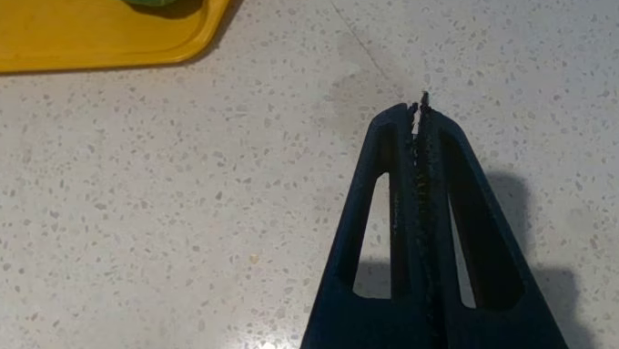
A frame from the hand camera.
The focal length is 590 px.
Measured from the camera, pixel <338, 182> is thirty-one centimetres away.
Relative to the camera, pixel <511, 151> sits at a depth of thirty-one centimetres.
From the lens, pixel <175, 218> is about thirty-one centimetres away.
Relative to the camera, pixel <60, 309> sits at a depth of thirty-one centimetres.
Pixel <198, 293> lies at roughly thirty centimetres from the camera.
